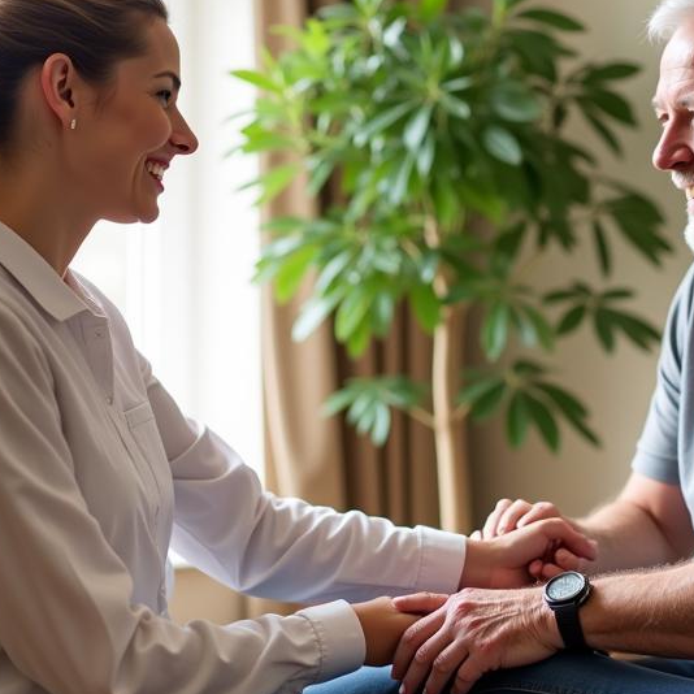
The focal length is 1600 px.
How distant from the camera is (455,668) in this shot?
1743 mm

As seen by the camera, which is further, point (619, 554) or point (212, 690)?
point (619, 554)

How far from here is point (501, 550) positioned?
2.09 m

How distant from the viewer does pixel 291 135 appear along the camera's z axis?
11.0 feet

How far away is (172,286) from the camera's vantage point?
12.2 ft

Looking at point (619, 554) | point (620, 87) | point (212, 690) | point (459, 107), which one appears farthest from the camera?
point (620, 87)

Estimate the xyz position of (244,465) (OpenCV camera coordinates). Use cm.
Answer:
(-13, 15, 209)

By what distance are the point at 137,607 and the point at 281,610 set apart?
1.95m

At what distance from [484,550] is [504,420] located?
5.76 feet

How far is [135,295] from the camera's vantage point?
372 cm

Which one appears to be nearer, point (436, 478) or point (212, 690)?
point (212, 690)

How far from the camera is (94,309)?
1.73 metres

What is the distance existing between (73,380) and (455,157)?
1615mm

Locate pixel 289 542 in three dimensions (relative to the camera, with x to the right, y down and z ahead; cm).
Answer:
(-7, 25, 207)

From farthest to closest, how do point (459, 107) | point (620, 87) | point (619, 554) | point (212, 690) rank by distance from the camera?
point (620, 87) > point (459, 107) > point (619, 554) > point (212, 690)

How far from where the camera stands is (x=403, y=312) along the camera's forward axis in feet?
12.2

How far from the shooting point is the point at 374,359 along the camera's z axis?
365cm

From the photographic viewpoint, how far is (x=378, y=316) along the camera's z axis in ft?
10.4

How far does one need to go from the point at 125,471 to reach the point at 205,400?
207 centimetres

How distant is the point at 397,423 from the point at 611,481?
1.67 ft

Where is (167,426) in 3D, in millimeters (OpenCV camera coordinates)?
(-224, 100, 2004)

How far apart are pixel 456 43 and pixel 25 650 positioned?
6.14 feet
